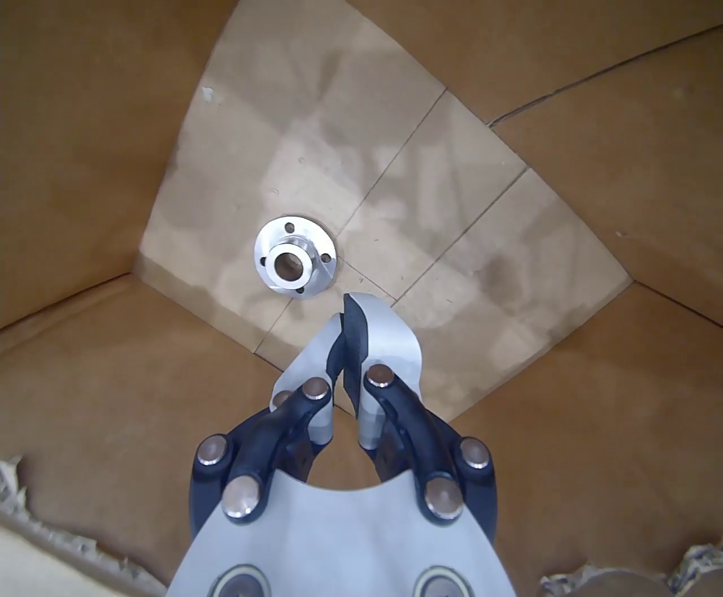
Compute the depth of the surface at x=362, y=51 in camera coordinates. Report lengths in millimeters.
139
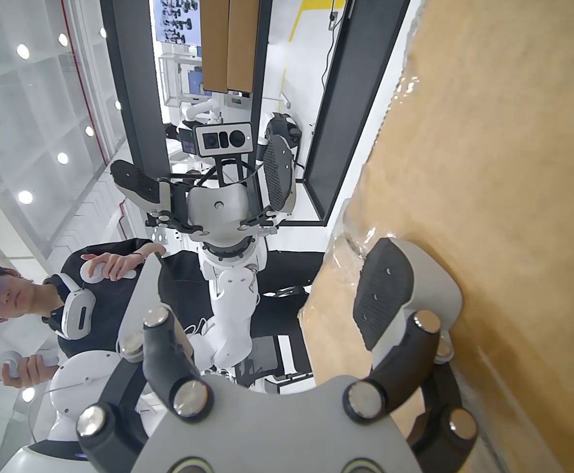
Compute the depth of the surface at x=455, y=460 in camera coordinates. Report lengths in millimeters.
55
